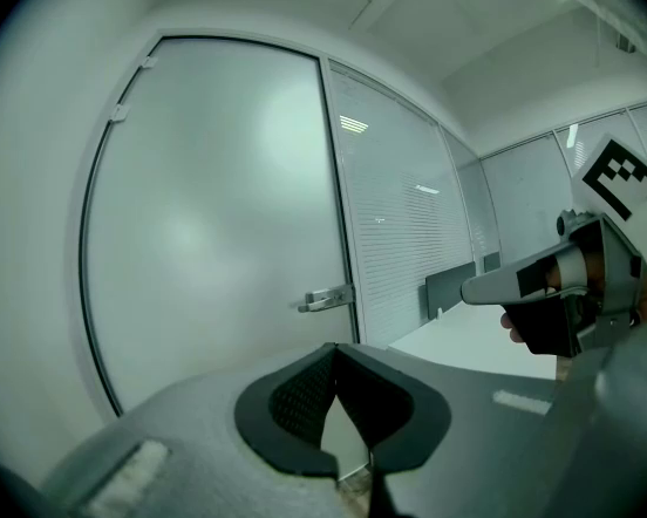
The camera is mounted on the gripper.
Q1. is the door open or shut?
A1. it looks shut

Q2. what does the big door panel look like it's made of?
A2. frosted glass

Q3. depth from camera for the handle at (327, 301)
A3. Maybe 0.562 metres.

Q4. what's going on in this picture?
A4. a wide-angle view from a gripper in a white office-like room, with a door ahead and another hand-held gripper bearing a black and white marker on the right.

